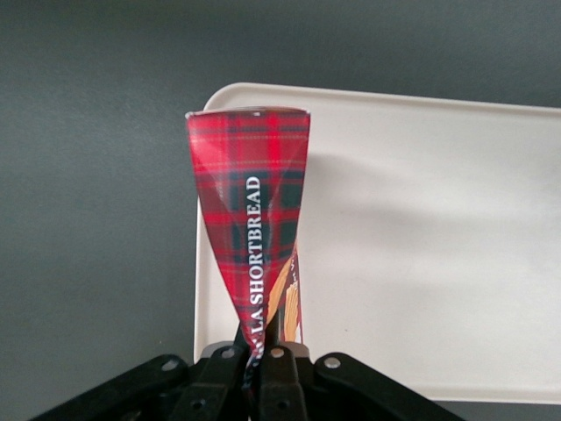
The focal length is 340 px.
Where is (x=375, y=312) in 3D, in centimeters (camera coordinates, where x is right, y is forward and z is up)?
(8.3, 30.5, -8.8)

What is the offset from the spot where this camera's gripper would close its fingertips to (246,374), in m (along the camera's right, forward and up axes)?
(0.000, -0.049, -0.002)

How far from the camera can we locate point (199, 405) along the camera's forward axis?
3.32 inches

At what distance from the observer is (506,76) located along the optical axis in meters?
0.28

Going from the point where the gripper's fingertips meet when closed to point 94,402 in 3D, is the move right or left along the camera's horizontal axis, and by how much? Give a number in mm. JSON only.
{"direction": "left", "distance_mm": 39}

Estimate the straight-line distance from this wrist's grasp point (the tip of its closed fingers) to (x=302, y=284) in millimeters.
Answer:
138

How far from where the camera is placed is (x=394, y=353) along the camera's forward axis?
1.025 ft

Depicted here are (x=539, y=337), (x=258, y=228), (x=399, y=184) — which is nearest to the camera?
(x=258, y=228)

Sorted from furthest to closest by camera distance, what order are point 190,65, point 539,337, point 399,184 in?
point 539,337
point 399,184
point 190,65

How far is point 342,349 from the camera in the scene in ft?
1.02

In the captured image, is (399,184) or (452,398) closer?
(399,184)

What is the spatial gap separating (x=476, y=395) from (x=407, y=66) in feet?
1.01

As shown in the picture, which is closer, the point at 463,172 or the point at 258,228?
the point at 258,228

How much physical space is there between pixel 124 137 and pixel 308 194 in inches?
6.20

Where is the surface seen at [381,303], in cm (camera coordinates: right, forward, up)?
(8.8, 30.4, -7.9)

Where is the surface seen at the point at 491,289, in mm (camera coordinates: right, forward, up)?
(189, 307, -68)

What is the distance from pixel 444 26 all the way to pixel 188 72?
0.686ft

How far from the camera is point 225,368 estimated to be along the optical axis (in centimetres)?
10.7

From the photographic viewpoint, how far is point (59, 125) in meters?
0.27

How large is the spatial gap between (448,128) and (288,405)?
0.885 feet

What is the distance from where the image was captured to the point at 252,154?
0.11 metres

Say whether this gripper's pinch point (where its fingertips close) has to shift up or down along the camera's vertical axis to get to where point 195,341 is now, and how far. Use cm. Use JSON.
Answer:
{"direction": "down", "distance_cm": 6.0}

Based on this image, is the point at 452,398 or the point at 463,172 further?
the point at 452,398

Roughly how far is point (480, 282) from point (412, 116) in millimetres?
162

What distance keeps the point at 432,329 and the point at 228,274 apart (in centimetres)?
26.1

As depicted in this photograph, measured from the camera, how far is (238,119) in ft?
0.36

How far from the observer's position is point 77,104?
0.27 m
